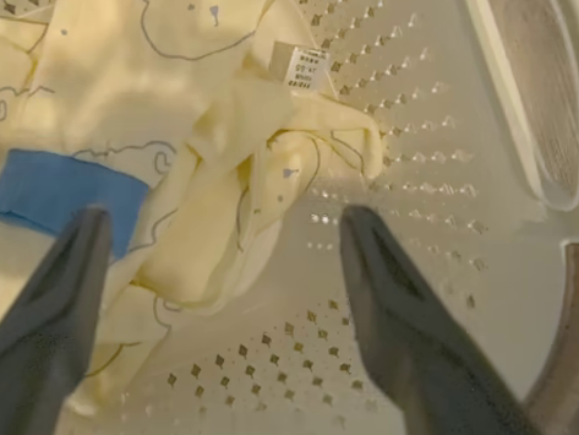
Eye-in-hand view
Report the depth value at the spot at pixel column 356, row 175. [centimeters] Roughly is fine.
30 cm
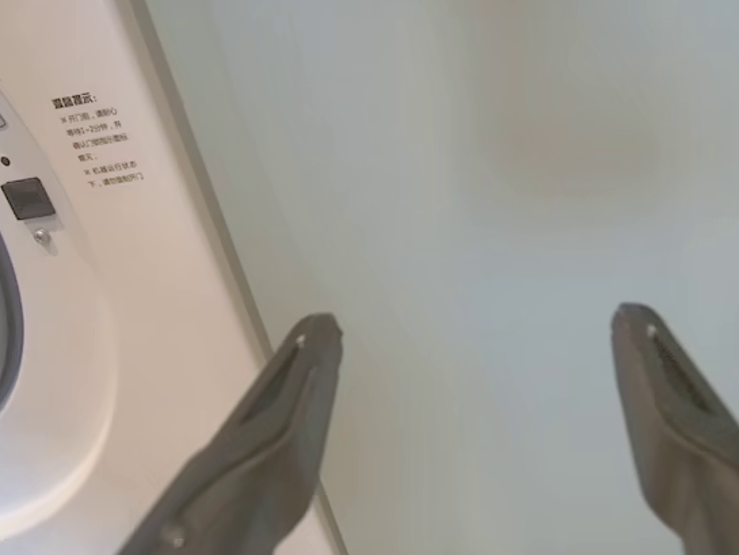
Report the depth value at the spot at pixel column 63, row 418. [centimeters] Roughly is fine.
48 cm
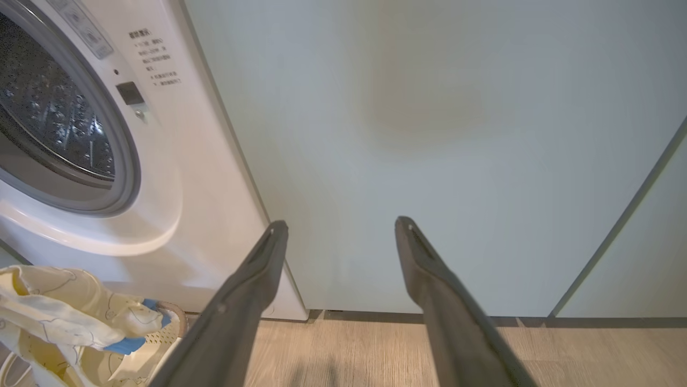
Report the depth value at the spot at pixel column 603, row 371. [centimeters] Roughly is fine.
43 cm
